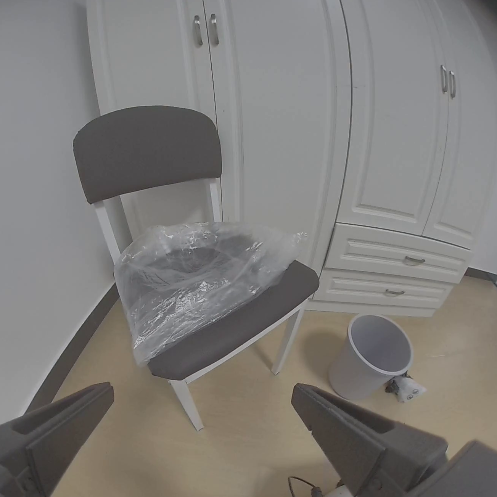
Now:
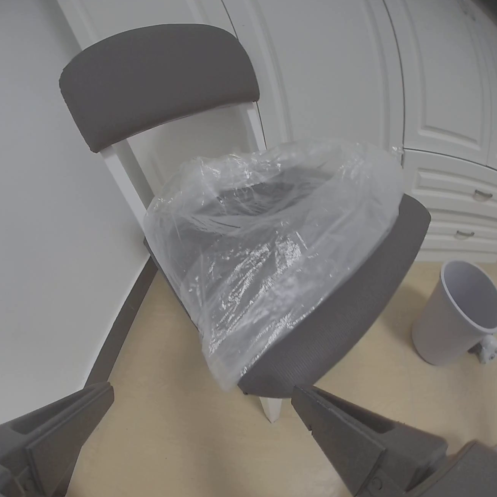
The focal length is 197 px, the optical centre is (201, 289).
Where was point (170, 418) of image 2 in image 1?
[114, 420]
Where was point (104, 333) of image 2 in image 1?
[67, 340]
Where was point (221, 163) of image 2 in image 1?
[175, 229]
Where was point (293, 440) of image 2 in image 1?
[213, 446]
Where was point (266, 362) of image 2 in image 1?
[163, 356]
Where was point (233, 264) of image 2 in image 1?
[153, 306]
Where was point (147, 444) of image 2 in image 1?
[91, 440]
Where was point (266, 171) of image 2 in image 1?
[206, 239]
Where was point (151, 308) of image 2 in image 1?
[111, 325]
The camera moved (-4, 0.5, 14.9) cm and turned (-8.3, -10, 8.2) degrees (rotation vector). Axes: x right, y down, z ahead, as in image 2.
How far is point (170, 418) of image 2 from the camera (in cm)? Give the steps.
Same point in image 1: (114, 420)
Lens distortion: too large to triangulate
Depth ≈ 51.9 cm
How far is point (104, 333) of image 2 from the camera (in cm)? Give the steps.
Same point in image 1: (67, 340)
Lens distortion: too large to triangulate
Depth ≈ 69.4 cm
